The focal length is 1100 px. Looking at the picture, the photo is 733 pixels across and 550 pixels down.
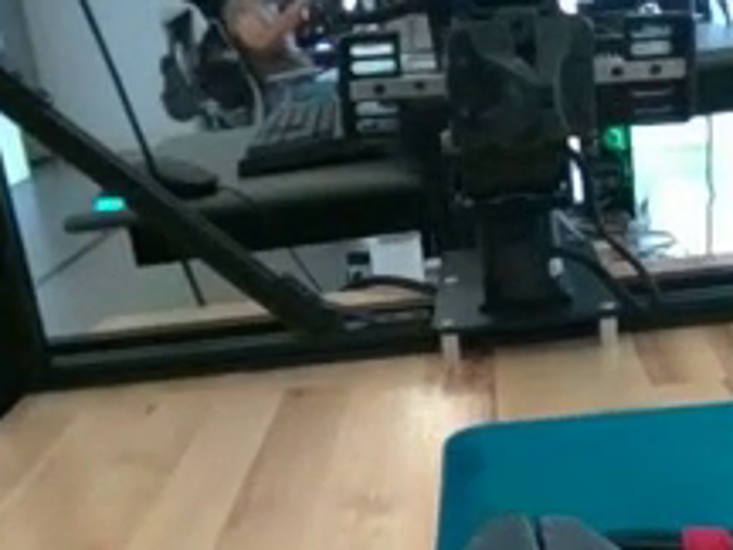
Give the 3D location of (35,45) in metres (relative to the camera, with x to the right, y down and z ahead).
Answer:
(-1.352, -0.934, 4.710)

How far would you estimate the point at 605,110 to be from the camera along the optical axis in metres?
0.597

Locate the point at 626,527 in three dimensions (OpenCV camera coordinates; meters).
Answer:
(0.107, 0.104, 0.439)

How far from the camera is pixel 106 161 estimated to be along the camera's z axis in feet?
2.476

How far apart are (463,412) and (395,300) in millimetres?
183

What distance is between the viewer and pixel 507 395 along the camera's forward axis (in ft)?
2.183

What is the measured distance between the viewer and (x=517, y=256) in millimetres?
739

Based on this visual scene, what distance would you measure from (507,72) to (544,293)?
24.8cm

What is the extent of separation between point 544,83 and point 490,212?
0.211 meters

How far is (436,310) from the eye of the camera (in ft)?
2.550

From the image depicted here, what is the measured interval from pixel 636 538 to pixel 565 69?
23.6cm

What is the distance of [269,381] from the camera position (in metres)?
0.755

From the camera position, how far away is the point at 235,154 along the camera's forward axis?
4.134 ft

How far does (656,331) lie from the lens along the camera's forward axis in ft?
2.445

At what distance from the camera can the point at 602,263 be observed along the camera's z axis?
821 millimetres

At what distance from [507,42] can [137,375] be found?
0.378 metres

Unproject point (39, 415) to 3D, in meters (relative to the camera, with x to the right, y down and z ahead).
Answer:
(-0.220, 0.096, 0.752)
